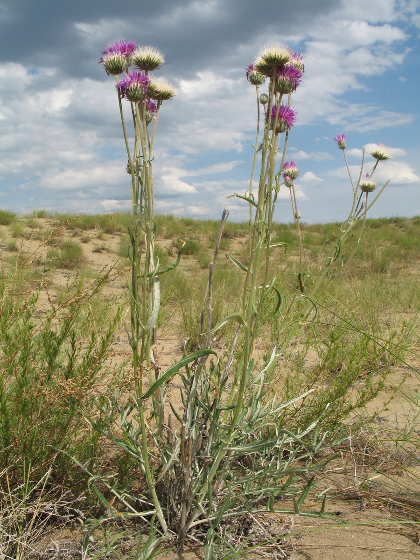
Input: Find the true width of the green leaf at (177, 369). Tell me briefly.
Output: Probably around 1.1 cm.
